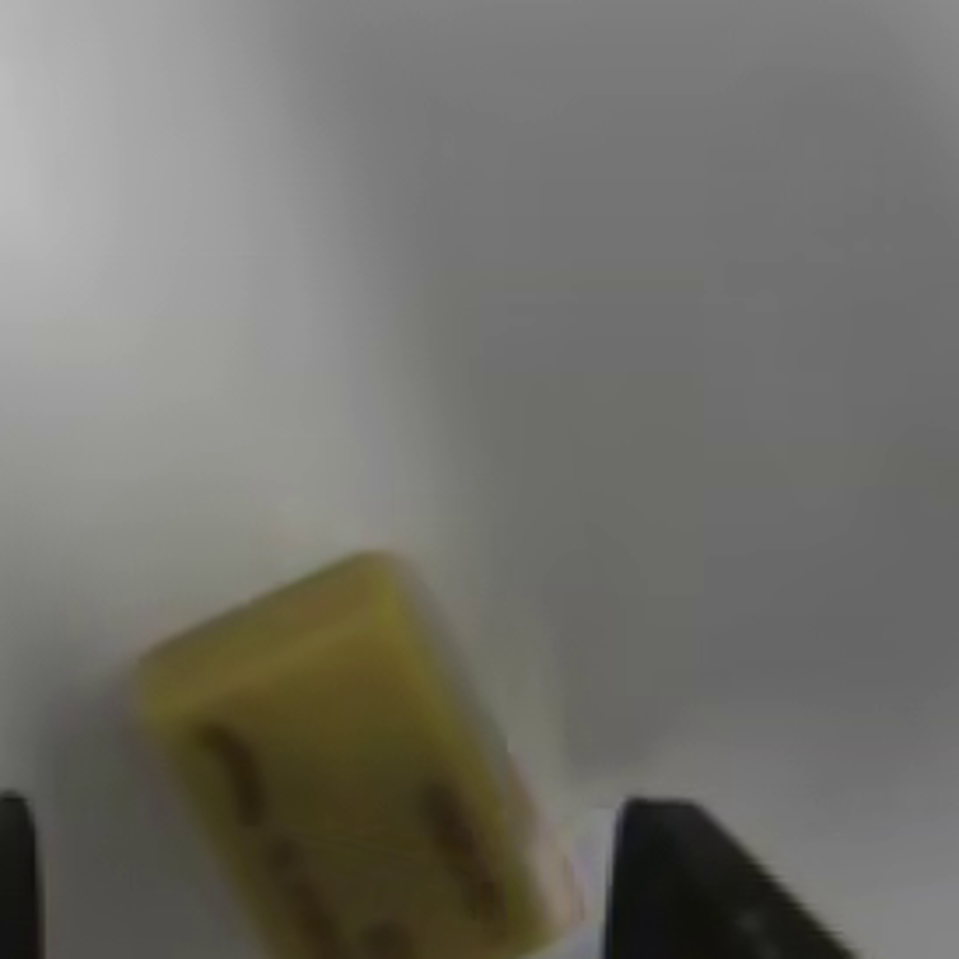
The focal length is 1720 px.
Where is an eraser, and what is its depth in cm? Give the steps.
Position in the image: (341, 771)
Edge pixels: (226, 863), (485, 724)
Size in the image = √((485 − 226)² + (863 − 724)²) = 294 px
Actual size ≈ 2.3 cm
Distance = focal length × actual size ÷ size in the image = 1720 × 2.3 ÷ 294 = 13.5 cm
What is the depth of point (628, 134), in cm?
12.4
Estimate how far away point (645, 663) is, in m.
0.14
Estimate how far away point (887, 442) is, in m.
0.13
